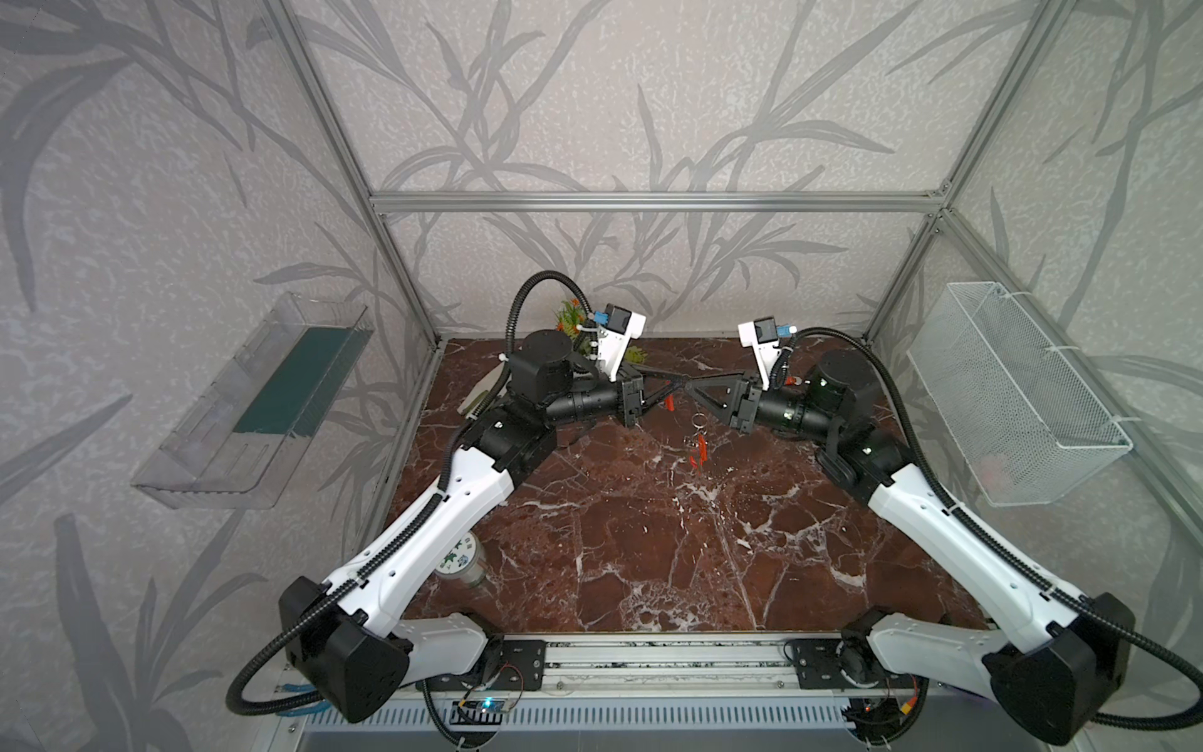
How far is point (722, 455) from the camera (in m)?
1.014
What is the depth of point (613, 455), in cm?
101.4
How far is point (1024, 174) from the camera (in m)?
0.807
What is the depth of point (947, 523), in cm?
46.7
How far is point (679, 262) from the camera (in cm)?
112.1
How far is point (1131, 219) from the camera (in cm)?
63.8
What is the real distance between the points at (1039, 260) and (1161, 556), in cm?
46.6
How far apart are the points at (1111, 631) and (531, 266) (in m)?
1.092
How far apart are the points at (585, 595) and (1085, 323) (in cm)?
91.6
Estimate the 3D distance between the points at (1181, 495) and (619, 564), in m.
0.774
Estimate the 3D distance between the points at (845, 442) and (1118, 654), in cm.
28.2
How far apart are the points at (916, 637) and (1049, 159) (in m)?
0.780
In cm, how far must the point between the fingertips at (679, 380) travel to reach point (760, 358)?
11.2
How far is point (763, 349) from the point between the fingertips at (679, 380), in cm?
11.8
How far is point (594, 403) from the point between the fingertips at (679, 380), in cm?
13.0
